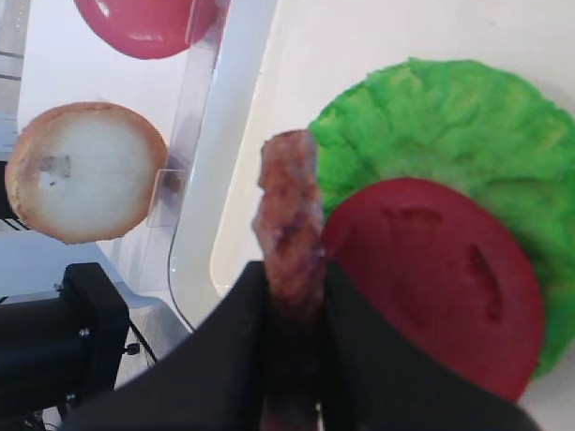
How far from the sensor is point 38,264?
0.910m

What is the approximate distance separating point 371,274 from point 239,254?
127mm

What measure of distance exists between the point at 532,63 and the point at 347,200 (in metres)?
0.076

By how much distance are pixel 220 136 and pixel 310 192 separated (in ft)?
0.560

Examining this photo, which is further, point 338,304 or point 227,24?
point 227,24

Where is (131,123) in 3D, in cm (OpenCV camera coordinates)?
(-9.9, -5.9, 29.2)

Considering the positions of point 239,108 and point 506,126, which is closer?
point 506,126

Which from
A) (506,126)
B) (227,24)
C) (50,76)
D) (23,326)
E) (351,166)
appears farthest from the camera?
(50,76)

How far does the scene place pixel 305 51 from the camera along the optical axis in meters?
0.228

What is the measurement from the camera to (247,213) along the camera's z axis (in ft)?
0.882

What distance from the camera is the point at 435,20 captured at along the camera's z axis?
174 mm

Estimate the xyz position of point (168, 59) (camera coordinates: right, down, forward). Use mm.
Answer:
(-88, -115, 335)

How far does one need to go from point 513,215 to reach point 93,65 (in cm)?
42.1

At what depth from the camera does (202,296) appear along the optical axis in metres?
0.289

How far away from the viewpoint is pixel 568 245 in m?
0.126

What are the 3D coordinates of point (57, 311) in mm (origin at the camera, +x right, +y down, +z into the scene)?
(-207, 86, 422)

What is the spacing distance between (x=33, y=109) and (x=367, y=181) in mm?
550

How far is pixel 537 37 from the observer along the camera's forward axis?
0.484 ft

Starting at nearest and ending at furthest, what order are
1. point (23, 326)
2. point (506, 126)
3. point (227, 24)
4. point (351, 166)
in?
point (506, 126) < point (351, 166) < point (227, 24) < point (23, 326)

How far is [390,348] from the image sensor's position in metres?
0.078

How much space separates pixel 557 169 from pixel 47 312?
1.380ft

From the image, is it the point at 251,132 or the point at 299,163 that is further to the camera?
the point at 251,132

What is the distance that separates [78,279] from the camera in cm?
44.4
